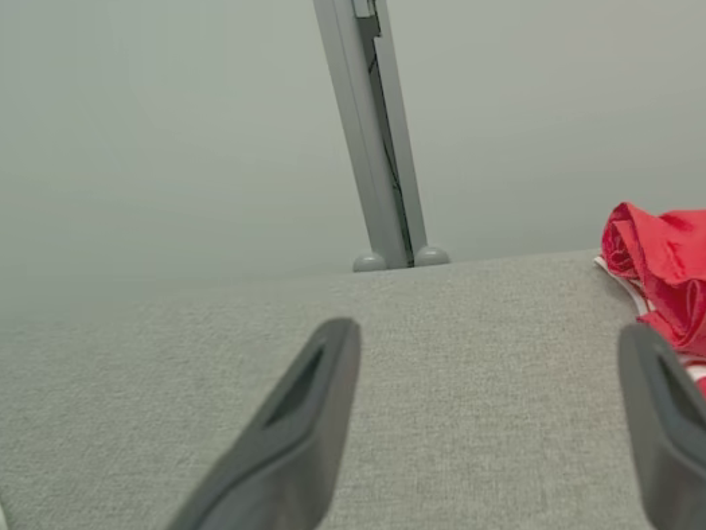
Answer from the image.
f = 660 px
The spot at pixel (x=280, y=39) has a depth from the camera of 0.672 meters.
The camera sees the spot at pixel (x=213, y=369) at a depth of 0.364 meters.
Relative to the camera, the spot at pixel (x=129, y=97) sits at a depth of 0.732 meters.
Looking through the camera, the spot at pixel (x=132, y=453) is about 0.311 meters away.
